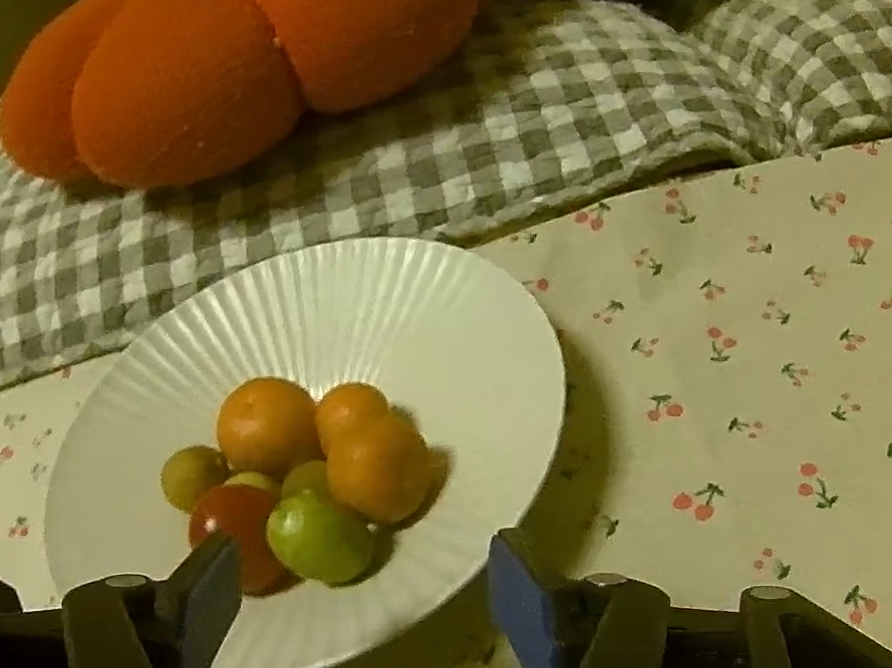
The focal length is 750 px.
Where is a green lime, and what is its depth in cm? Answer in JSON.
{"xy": [318, 538], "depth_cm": 22.9}
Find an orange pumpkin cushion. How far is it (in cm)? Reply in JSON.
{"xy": [256, 26], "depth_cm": 34.8}
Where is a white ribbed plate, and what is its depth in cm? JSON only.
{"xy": [467, 317], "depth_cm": 29.9}
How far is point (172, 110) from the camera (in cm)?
35.5
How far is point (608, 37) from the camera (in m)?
0.413
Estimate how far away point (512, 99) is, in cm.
38.6
